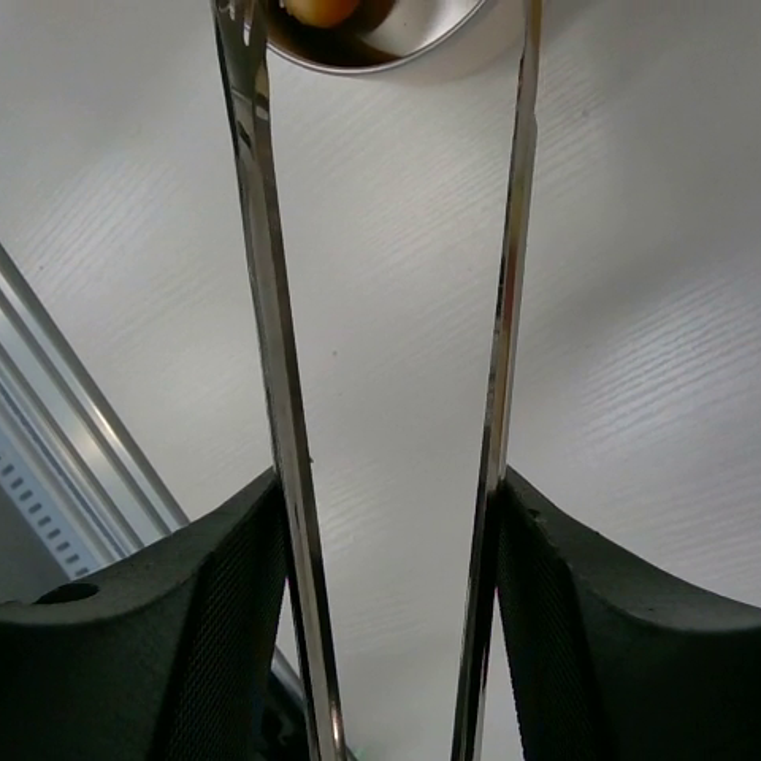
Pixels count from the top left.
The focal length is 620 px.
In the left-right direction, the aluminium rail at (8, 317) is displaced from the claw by 24 centimeters left.
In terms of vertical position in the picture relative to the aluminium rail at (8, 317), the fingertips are further down.
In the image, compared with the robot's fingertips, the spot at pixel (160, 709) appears lower.
